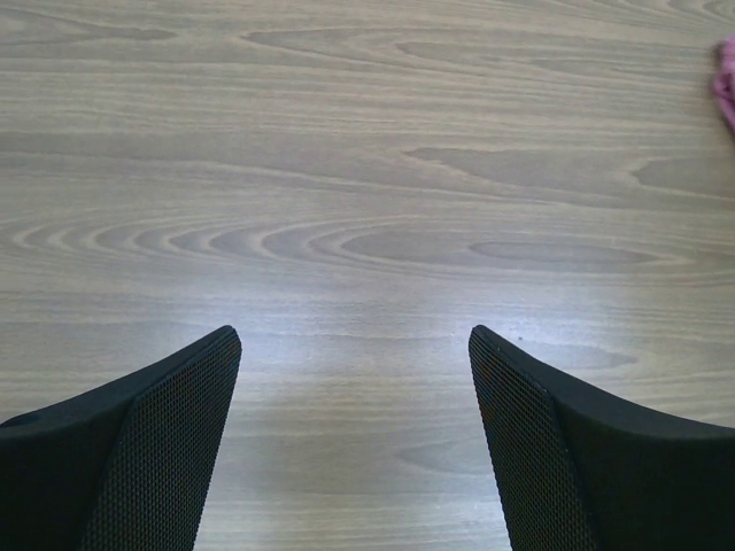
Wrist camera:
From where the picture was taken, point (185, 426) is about 109 millimetres away.
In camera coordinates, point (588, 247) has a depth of 350 millimetres.
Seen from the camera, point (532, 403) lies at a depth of 94 millimetres.
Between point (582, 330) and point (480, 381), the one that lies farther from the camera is point (582, 330).
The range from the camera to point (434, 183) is 344 millimetres.
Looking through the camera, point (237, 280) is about 313 millimetres away.
